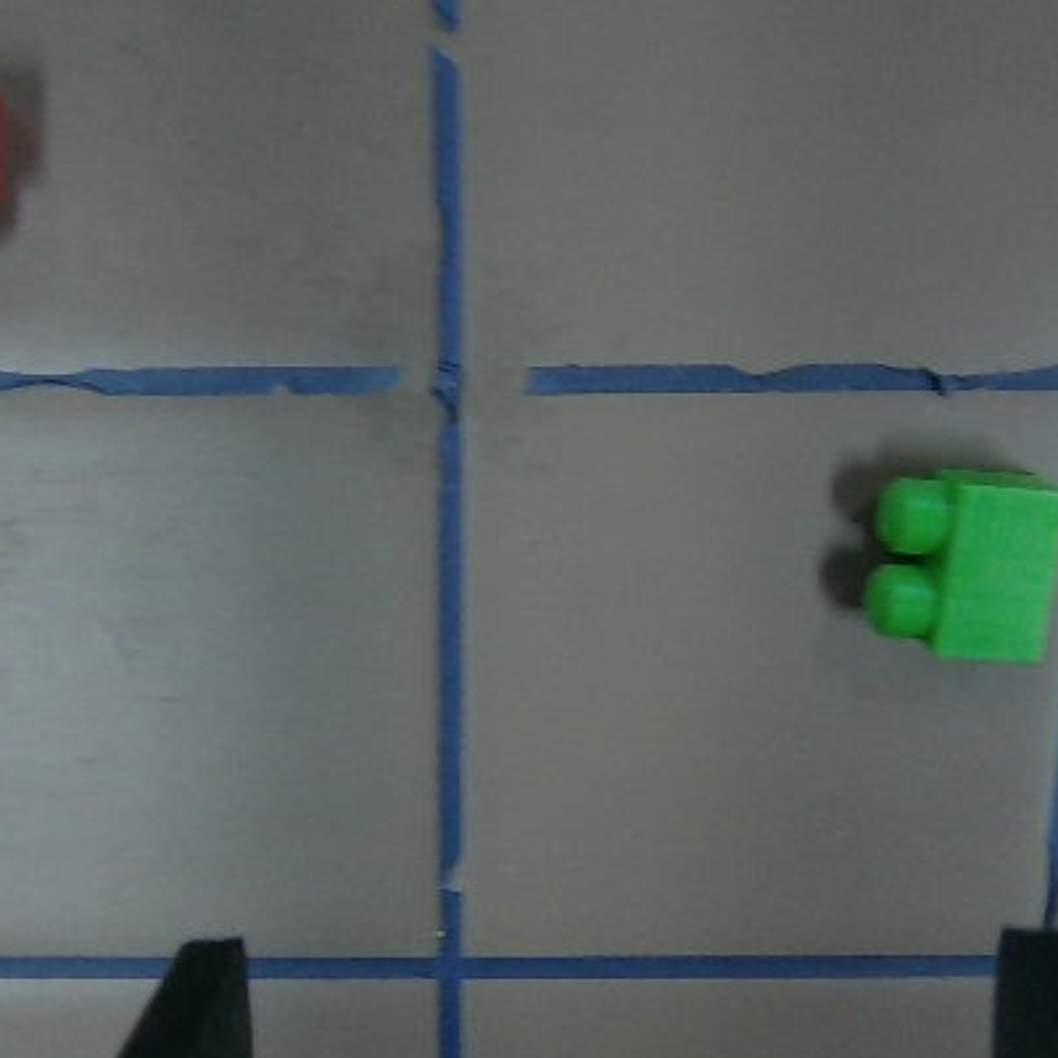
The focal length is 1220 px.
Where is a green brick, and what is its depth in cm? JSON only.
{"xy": [985, 534], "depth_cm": 41.9}
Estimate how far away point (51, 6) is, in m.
0.42
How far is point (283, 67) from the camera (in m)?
0.42
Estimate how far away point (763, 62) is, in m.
0.42
